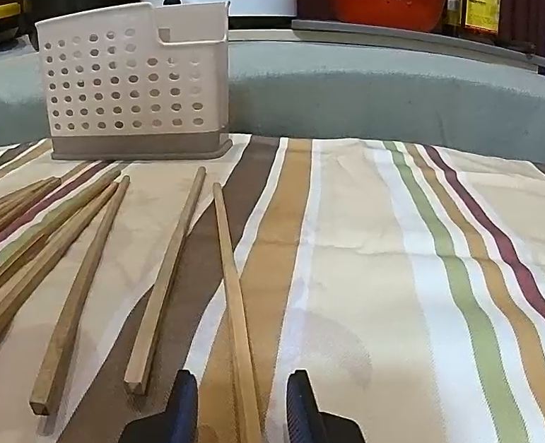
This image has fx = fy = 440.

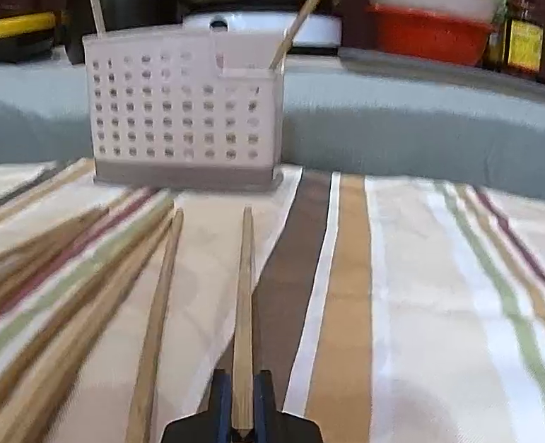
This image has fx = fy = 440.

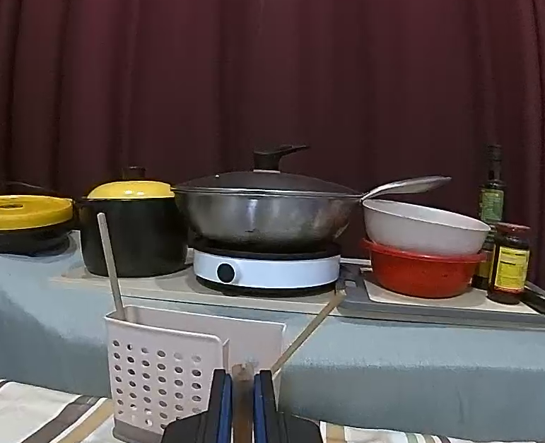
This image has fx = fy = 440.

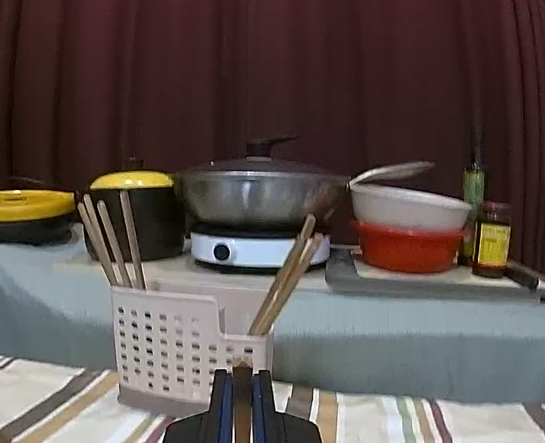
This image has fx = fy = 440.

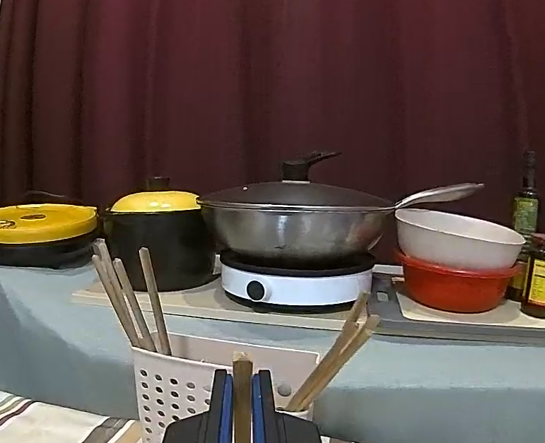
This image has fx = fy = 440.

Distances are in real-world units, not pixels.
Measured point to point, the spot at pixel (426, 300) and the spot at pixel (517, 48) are 717mm apart.
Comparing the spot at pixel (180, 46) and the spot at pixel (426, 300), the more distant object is the spot at pixel (180, 46).
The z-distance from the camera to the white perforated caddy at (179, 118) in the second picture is 373mm.
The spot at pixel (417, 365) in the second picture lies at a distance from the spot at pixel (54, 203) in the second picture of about 328mm.
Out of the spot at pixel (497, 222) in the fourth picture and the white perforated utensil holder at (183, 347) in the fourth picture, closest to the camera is the white perforated utensil holder at (183, 347) in the fourth picture.
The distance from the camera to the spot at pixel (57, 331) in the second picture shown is 185mm.
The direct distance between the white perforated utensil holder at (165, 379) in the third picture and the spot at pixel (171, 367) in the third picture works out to 21mm.
